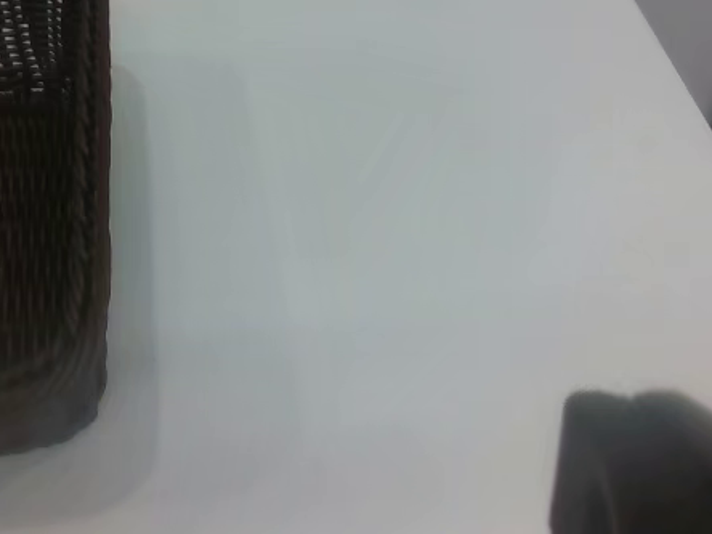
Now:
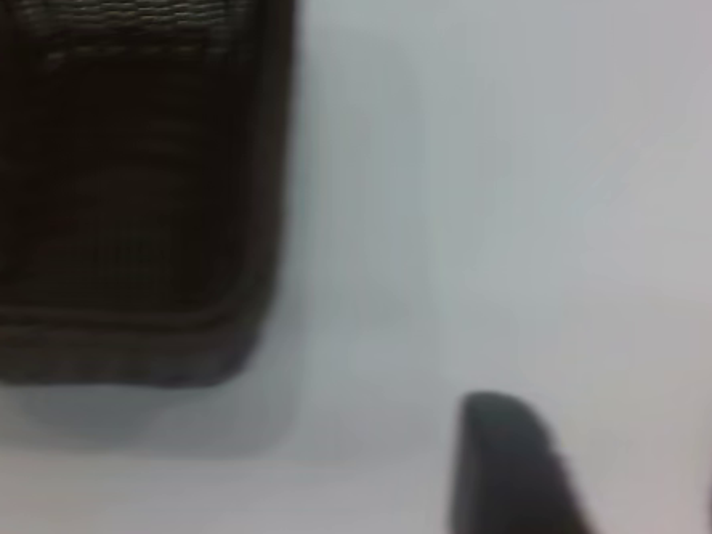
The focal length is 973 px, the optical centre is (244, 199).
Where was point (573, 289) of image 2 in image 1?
[421, 285]
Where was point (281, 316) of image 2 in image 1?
[130, 358]
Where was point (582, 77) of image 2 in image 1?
[407, 75]
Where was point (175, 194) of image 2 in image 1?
[6, 247]
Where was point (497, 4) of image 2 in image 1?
[317, 13]
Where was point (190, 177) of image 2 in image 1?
[20, 226]
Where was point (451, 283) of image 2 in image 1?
[301, 296]
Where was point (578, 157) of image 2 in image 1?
[411, 154]
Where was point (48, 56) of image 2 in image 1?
out of view
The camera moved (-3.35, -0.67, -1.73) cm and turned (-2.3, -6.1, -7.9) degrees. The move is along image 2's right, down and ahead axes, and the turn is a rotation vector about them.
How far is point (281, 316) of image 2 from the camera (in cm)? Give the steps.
Same point in image 1: (130, 358)
Lens distortion: small
Without the rotation = (130, 358) rotated by (2.3, 6.1, 7.9) degrees = (216, 307)
Parallax in x = 216 - 281 = -65 px
Pixels from centre = 216 - 244 = -28 px
Depth = (focal length * move right - pixels from centre * move ahead) / parallax = (973 * (-3.35) - (-28) * (-1.73)) / (-65) = (-3259.55 - 48.44) / (-65) = -3307.99 / (-65) = 50.9 cm
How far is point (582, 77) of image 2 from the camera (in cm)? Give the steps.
Same point in image 1: (407, 75)
Lens distortion: small
Without the rotation = (407, 75) rotated by (2.3, 6.1, 7.9) degrees = (536, 63)
Parallax in x = 536 - 582 = -46 px
Pixels from centre = 536 - 244 = 292 px
Depth = (focal length * move right - pixels from centre * move ahead) / parallax = (973 * (-3.35) - 292 * (-1.73)) / (-46) = (-3259.55 - (-505.16)) / (-46) = -2754.39 / (-46) = 59.9 cm
